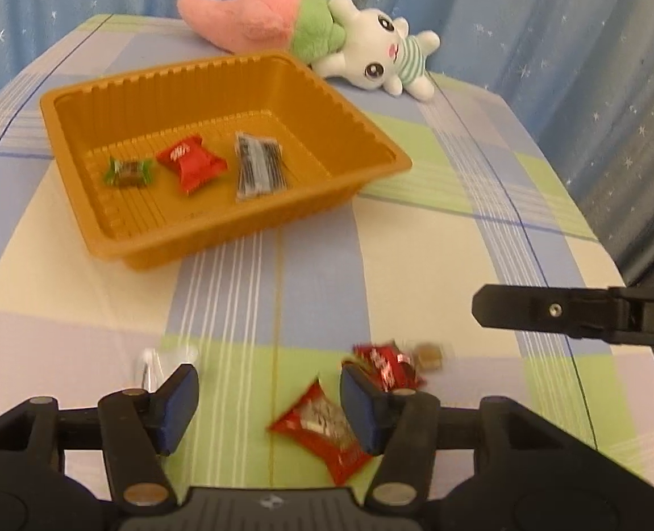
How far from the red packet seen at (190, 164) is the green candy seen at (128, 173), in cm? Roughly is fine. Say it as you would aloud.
Six centimetres.
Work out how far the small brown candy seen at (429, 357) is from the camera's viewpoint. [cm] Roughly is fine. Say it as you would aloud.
Thirty-one centimetres.
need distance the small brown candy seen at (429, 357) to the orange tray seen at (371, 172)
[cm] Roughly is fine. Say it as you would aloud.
Fifteen centimetres.
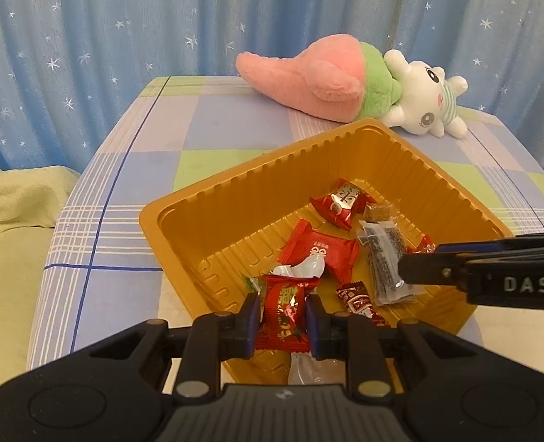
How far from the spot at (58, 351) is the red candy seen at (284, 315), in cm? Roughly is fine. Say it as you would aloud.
Twenty-one centimetres.
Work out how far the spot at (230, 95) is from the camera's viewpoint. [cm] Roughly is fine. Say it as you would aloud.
Fifty centimetres.
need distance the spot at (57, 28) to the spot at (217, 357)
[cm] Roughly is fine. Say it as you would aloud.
Seventy-five centimetres.
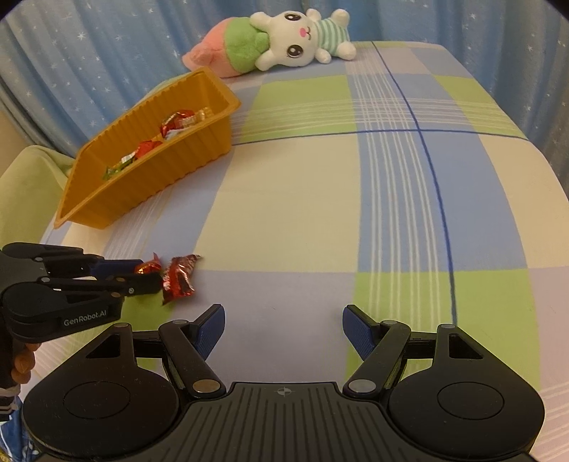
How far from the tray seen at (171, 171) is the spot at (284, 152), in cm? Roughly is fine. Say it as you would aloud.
Thirteen centimetres.
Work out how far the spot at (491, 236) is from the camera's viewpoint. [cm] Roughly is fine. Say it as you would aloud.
Seventeen centimetres.
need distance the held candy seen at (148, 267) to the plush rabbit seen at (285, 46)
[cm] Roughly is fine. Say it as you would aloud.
Forty-three centimetres.
